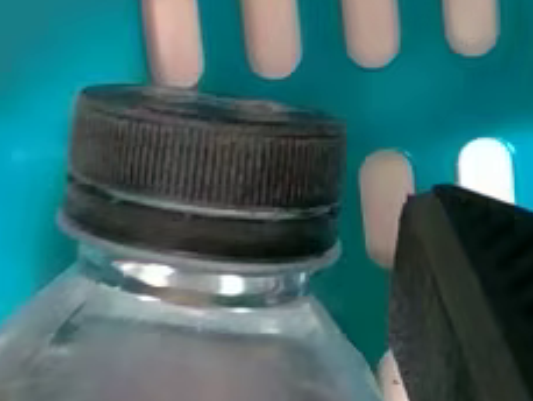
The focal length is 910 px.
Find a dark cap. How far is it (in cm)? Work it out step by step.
Location: (185, 171)
Endpoints: (71, 158), (338, 192)
Size in pixels = √((338 - 71)² + (192 - 158)²) = 269 px
Physical size ≈ 3.7 cm
Distance from the camera = focal length × physical size / size in pixels = 910 × 3.7 / 269 = 12.5 cm
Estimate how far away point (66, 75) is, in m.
0.17
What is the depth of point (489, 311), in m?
0.09
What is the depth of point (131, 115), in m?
0.12
